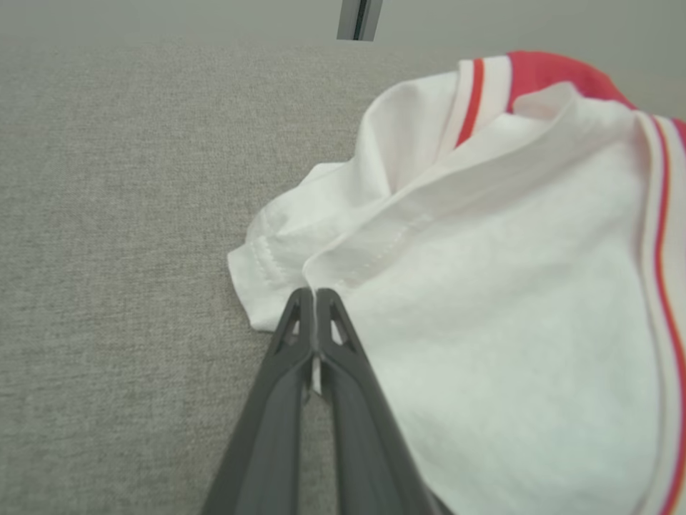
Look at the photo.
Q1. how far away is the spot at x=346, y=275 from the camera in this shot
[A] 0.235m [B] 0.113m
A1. B

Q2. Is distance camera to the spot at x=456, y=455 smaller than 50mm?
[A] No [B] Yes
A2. A

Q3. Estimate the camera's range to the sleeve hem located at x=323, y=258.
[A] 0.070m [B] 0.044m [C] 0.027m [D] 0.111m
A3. D

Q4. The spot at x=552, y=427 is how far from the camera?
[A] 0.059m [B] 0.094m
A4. B

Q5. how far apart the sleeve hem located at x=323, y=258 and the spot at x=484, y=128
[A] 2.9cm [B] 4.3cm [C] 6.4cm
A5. C

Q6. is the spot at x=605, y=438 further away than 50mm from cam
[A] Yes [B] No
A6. A

